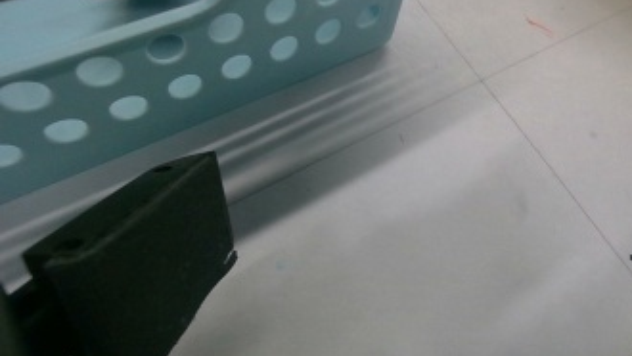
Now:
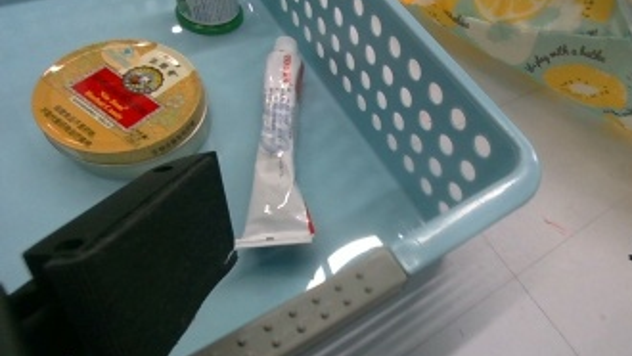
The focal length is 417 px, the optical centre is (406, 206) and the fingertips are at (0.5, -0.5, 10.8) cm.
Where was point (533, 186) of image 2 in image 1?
out of view
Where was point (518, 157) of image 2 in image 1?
out of view
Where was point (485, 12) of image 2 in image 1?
out of view
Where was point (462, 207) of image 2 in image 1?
out of view
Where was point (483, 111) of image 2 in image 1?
out of view
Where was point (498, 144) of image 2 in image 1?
out of view
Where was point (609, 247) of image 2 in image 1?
[610, 57]
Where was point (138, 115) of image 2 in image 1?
out of view
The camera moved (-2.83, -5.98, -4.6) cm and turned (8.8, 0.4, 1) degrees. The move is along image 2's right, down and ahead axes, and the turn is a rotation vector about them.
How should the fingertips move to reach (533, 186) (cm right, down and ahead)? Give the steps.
Same point in image 1: out of view, so can't triangulate
Estimated depth ≈ 13.5 cm
Right of the camera = (x − centre x) × depth / focal length = (533 − 406) × 13.5 / 417 = 4.1 cm
Down from the camera = (y − centre y) × depth / focal length = (186 − 206) × 13.5 / 417 = -0.6 cm
Offset = (right, down, depth) − fingertips = (4.1, -0.6, 13.5) − (0.5, -0.5, 10.8) = (3.6, -0.1, 2.7) cm
Between the fingers? no
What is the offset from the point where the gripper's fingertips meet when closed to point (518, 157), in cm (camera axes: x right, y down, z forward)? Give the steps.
Same point in image 1: out of view, so can't triangulate
Estimated depth ≈ 14.2 cm
Right of the camera = (x − centre x) × depth / focal length = (518 − 406) × 14.2 / 417 = 3.8 cm
Down from the camera = (y − centre y) × depth / focal length = (157 − 206) × 14.2 / 417 = -1.7 cm
Offset = (right, down, depth) − fingertips = (3.8, -1.7, 14.2) − (0.5, -0.5, 10.8) = (3.3, -1.2, 3.4) cm
Between the fingers? no
